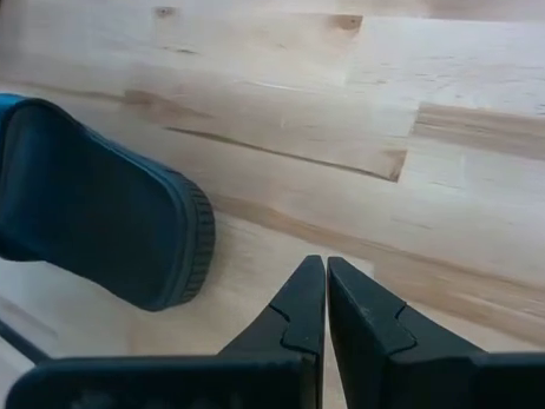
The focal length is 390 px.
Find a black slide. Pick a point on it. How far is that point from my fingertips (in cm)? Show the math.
Where the fingertips would meet: pixel (335, 274), depth ≈ 10.9 cm
Black slide: pixel (77, 204), depth ≈ 25.6 cm
Forward = object depth - fingertip depth = 25.6 - 10.9 = 14.7 cm
Right of the fingertips ≈ -15.8 cm
Down from the fingertips ≈ -2.1 cm
Distance = √(forward² + right² + down²) = √(14.7² + (-15.8)² + (-2.1)²) = 21.7 cm
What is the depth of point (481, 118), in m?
0.19
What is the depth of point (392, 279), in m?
0.20
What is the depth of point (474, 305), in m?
0.18
